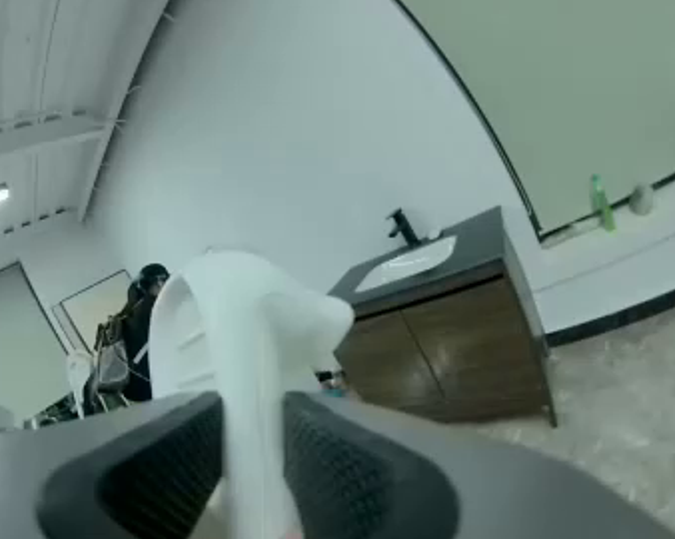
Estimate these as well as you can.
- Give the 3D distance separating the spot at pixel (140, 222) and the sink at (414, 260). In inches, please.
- Looks like 96.2in.
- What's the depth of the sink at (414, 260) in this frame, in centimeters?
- Close to 123.6cm.
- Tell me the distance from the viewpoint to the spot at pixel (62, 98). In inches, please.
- 53.3in, roughly.
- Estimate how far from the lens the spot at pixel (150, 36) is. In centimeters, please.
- 142.5cm.
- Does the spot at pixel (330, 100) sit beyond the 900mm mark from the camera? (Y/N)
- Y
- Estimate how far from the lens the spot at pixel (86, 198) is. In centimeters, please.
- Close to 246.1cm.
